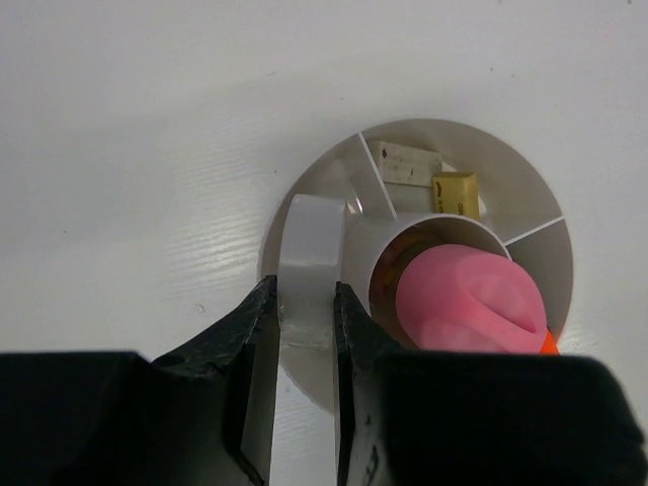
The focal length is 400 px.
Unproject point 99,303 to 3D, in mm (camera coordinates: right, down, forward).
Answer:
(-149, 38, 262)

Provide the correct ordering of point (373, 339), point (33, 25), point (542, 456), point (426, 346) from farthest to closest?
point (33, 25) > point (426, 346) > point (373, 339) > point (542, 456)

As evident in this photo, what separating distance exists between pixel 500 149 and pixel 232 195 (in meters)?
0.163

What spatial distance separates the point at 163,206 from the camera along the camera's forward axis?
26.0cm

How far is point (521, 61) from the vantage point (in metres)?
0.270

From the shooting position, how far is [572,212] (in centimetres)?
28.3

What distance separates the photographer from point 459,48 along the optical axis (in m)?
0.266

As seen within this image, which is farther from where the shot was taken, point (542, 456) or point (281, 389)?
point (281, 389)

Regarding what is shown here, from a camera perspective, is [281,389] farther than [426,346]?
Yes

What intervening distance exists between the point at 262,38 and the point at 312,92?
4.6cm

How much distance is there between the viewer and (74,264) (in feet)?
0.847

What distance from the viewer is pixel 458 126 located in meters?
0.181

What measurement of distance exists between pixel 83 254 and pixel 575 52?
0.361 metres

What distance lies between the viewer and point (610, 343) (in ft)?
0.965

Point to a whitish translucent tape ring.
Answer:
(309, 243)

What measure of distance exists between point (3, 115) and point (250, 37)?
163mm

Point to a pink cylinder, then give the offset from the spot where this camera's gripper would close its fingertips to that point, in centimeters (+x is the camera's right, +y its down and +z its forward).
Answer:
[466,299], offset (4.9, -0.1, -3.0)

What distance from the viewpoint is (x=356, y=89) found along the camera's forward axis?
10.36 inches

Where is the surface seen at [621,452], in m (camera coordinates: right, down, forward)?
(0.022, 0.015, 0.029)
